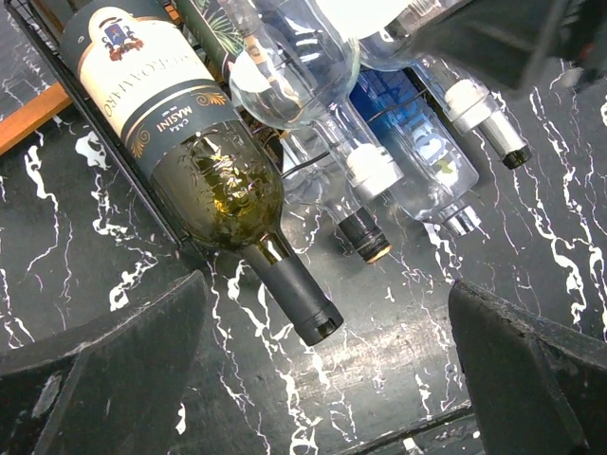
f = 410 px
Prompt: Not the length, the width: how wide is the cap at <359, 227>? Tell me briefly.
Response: Roughly 2.8 cm.

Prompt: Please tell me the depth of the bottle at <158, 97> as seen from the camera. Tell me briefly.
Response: The depth is 23.7 cm.

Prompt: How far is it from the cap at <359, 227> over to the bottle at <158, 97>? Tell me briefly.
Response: Looks like 19.8 cm.

